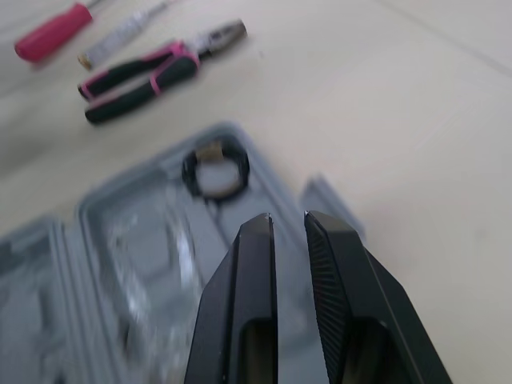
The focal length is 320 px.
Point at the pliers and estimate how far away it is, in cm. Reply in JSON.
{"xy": [173, 64], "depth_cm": 27.6}
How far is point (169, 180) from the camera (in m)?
0.222
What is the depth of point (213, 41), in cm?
29.1
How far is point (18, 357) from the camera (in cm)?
17.3
